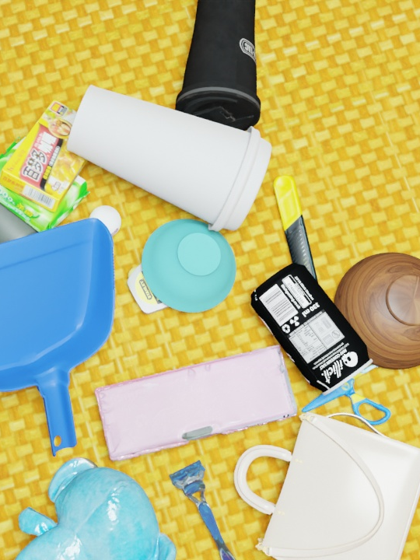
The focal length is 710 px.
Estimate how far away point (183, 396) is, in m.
0.837
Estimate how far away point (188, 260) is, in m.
0.845
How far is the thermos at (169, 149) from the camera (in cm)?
84.9
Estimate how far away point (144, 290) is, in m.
0.883
